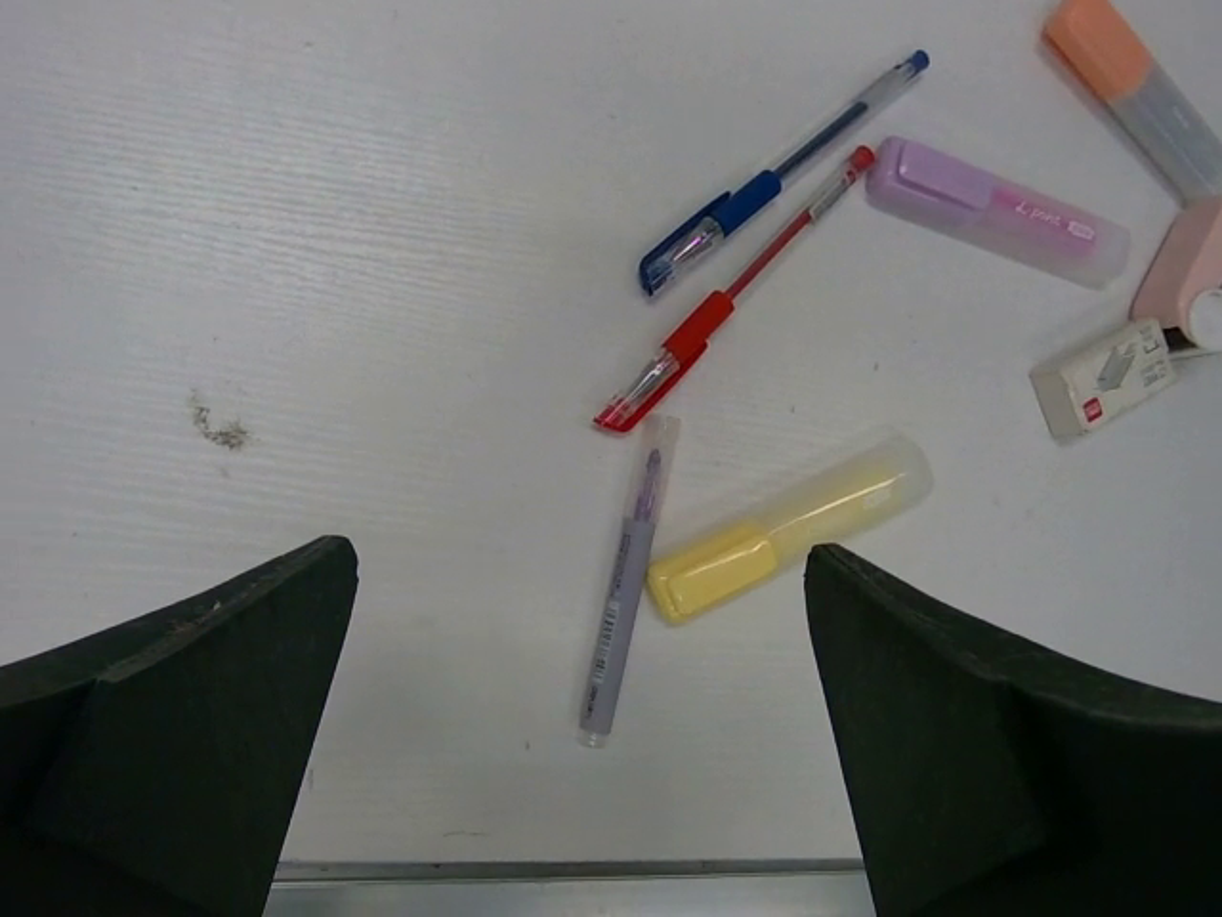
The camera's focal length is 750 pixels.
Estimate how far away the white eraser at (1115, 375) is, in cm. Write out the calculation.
True size ≈ 5.7 cm
Opposite edges: (1044, 409), (1168, 350)
Size in pixels = √((1168 − 1044)² + (409 − 350)²) = 137 px
Distance = focal length × true size / size in pixels = 750 × 5.7 / 137 = 31.2 cm
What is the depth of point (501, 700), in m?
0.259
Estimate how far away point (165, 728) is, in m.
0.086
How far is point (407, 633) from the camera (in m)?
0.251
